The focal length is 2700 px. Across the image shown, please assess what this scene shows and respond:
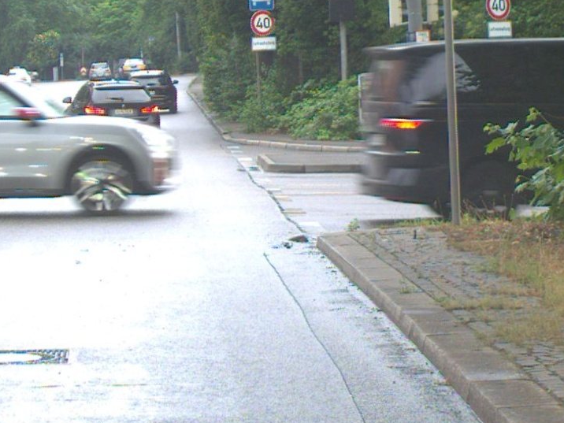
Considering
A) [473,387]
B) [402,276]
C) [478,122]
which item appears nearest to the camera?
[473,387]

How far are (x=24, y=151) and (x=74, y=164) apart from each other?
578 mm

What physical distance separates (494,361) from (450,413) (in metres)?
0.98

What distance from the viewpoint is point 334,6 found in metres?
61.9

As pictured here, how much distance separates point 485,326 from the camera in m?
15.0

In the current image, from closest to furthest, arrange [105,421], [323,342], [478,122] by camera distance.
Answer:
[105,421], [323,342], [478,122]

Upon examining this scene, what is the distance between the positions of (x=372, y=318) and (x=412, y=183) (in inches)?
390

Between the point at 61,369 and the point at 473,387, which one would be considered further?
the point at 61,369

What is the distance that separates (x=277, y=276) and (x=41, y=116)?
33.7ft

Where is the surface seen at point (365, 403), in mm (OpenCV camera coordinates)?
(390, 894, 12737)

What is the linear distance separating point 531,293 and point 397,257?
378 centimetres

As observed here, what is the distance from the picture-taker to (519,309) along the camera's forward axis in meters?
15.7

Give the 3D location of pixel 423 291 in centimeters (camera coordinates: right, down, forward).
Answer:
(89, 51, 1723)

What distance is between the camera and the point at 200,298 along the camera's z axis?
18774 millimetres

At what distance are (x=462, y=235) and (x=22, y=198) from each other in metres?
8.41

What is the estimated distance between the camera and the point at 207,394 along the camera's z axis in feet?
42.5

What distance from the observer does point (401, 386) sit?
13106mm

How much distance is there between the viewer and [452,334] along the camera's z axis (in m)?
14.6

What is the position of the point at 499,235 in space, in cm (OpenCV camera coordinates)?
(179, 20, 2247)

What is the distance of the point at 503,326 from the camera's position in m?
14.9

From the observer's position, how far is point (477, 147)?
24.0m

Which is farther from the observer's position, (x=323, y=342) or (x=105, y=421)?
(x=323, y=342)
